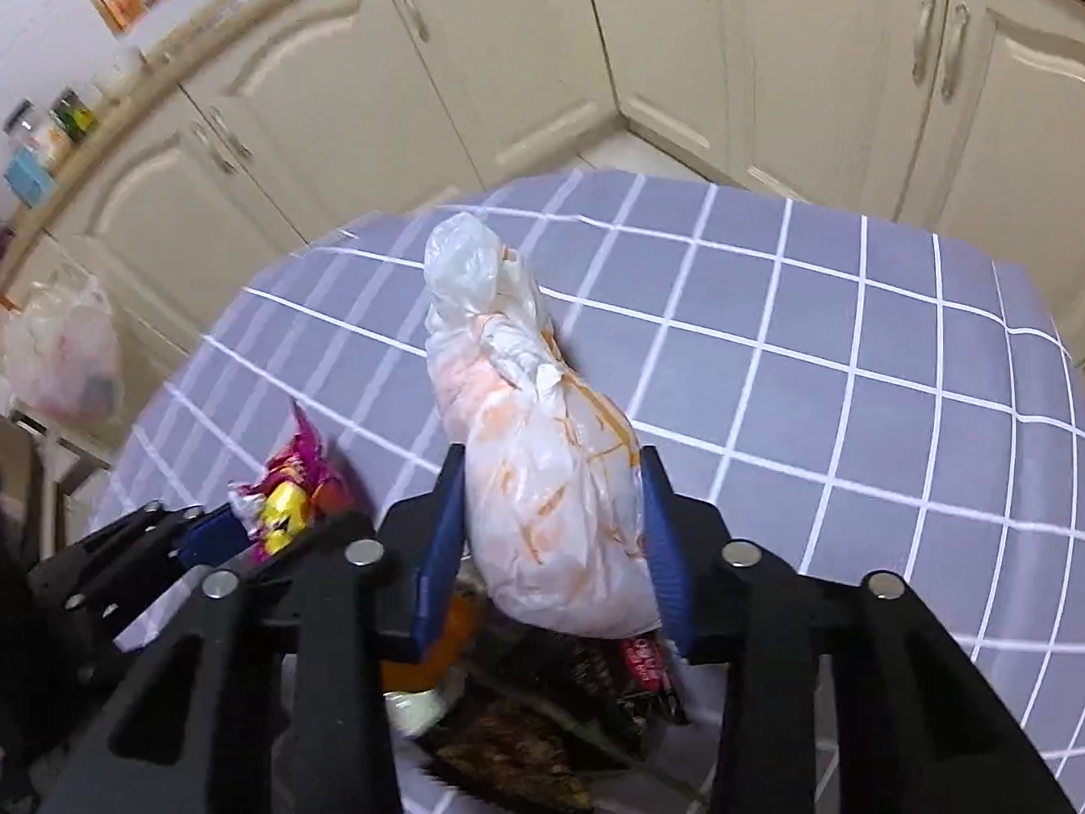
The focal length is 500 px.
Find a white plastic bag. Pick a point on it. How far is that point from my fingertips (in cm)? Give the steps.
Where the fingertips would meet: pixel (558, 475), depth ≈ 12.9 cm
White plastic bag: pixel (552, 456), depth ≈ 9.8 cm
Forward = object depth - fingertip depth = 9.8 - 12.9 = -3.1 cm
Right of the fingertips ≈ -0.1 cm
Down from the fingertips ≈ -1.3 cm
Total distance = √(forward² + right² + down²) = √((-3.1)² + (-0.1)² + (-1.3)²) = 3.4 cm
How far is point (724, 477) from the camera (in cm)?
13.8
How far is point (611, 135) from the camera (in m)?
1.318
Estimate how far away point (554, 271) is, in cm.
19.5
